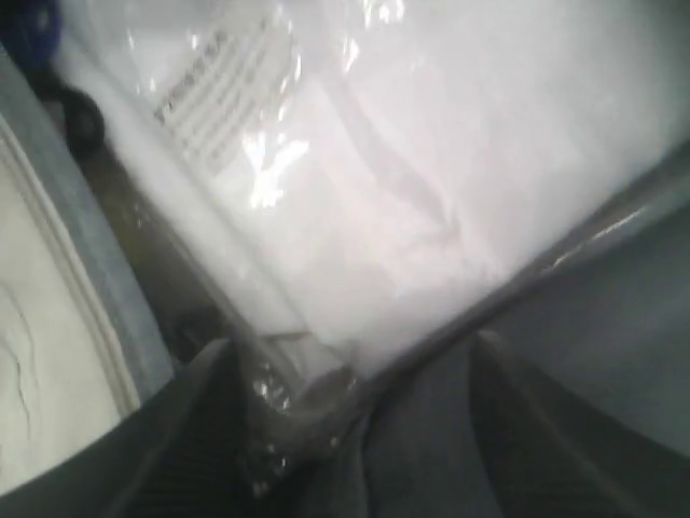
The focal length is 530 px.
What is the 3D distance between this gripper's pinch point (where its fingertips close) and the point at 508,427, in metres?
0.037

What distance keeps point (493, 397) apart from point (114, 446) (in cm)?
6.7

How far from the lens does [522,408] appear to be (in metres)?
0.089

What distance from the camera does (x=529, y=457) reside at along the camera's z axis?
8.7cm

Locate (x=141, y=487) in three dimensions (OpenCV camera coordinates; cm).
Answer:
(-2.6, 3.2, 6.9)

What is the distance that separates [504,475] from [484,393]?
0.015 metres

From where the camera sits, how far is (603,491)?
0.062 meters

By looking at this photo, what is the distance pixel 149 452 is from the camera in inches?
2.97

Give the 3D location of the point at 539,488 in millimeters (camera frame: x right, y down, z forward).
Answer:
(30, 39, 83)

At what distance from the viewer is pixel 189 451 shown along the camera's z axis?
0.088m

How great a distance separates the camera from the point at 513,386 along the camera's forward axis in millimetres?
92

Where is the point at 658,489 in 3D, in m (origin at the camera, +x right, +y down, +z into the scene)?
(0.036, 0.029, 0.061)

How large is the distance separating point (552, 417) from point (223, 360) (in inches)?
2.43

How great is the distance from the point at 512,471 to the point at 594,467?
3.1 centimetres

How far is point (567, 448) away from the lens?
7.3 centimetres

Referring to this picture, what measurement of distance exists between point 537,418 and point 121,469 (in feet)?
0.199

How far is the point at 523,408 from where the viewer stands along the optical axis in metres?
0.088

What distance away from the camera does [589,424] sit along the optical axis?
0.080 meters
